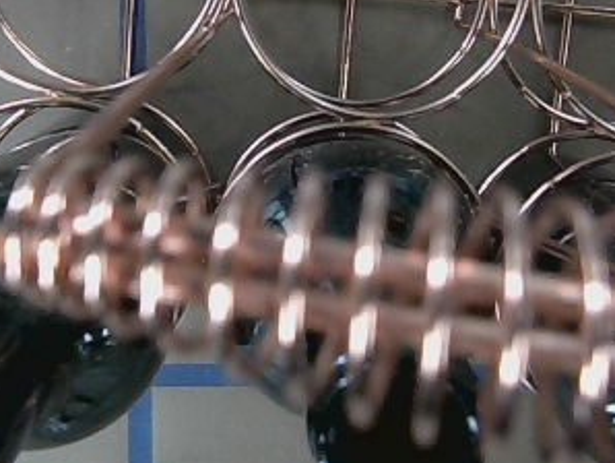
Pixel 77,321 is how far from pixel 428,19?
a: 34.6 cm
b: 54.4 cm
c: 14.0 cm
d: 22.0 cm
d
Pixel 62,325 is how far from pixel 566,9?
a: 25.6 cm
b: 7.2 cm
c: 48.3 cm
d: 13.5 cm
a
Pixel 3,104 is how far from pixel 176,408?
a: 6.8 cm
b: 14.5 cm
b
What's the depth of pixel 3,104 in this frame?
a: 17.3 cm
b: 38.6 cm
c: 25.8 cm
b
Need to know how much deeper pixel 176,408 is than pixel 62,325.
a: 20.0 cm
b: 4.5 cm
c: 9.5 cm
a
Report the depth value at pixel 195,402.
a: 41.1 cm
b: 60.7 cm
a
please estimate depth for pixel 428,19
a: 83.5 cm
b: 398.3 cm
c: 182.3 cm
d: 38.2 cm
d
